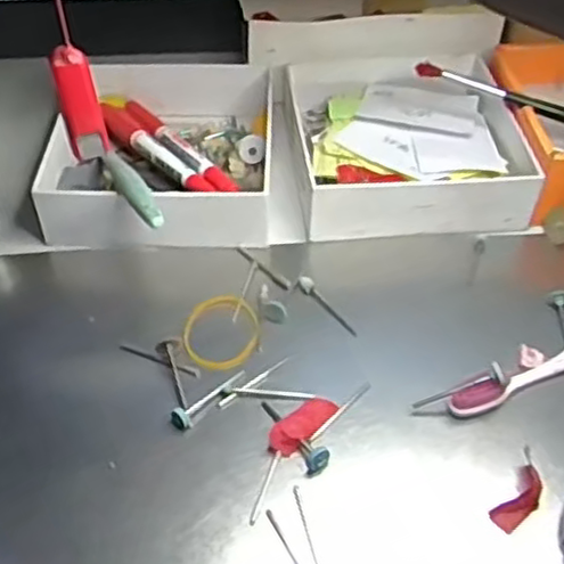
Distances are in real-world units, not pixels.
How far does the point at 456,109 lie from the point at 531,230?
9.2 centimetres

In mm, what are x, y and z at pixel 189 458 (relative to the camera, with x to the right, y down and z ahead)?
(-41, 79, 353)

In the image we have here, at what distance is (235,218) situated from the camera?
1.483ft

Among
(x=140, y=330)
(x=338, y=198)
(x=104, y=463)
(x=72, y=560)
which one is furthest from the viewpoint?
(x=140, y=330)

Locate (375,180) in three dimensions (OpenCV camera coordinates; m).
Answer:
(0.053, -0.058, 0.450)

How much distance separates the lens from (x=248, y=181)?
0.480 m

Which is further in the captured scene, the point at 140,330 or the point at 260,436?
the point at 140,330

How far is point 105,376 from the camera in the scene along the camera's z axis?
48.8 centimetres

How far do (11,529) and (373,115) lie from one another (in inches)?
12.65

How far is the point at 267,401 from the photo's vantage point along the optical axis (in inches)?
14.95

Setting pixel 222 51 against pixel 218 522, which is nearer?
pixel 218 522

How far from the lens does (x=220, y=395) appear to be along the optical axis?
0.380 m

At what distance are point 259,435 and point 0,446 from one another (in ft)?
0.396

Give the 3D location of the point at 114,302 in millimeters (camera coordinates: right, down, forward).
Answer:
(-101, 12, 473)

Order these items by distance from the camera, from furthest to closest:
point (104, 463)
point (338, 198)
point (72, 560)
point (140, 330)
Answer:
point (140, 330)
point (338, 198)
point (104, 463)
point (72, 560)

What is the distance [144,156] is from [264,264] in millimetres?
109

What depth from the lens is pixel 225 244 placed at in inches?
17.94

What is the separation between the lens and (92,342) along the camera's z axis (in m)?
0.483

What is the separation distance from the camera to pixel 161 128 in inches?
19.29

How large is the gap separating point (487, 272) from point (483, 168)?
2.76 inches

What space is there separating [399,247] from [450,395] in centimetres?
11.1

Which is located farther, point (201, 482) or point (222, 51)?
point (222, 51)

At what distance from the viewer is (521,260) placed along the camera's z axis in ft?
1.494
